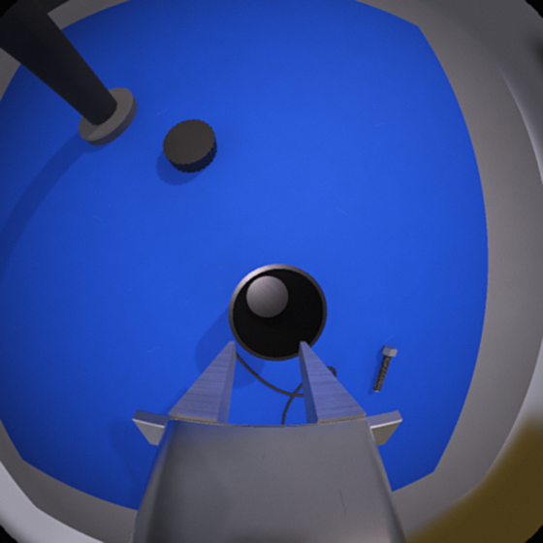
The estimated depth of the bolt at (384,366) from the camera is 259 millimetres.
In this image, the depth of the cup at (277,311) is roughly 248 millimetres.
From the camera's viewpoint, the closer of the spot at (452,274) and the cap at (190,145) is the cap at (190,145).
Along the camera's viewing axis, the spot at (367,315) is 266 millimetres out.
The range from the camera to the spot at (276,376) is 256 millimetres.
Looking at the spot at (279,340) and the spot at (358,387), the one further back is the spot at (358,387).
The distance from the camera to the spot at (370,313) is 266 millimetres.
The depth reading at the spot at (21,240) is 204 millimetres.
